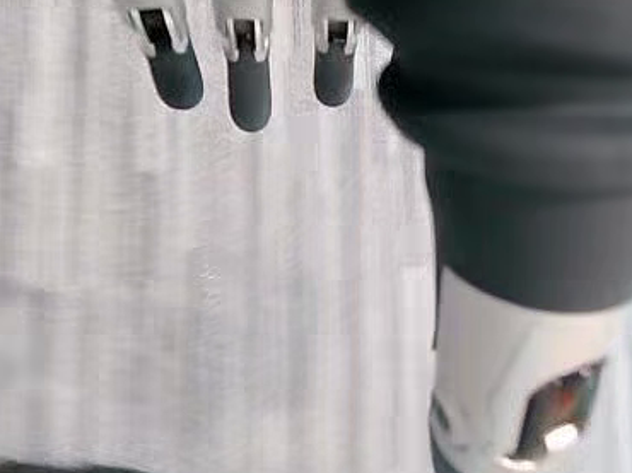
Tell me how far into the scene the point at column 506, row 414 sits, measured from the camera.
Roughly 9.3cm.
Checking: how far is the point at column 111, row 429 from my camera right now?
Roughly 54.1cm.
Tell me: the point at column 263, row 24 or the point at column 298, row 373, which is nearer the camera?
The point at column 263, row 24.
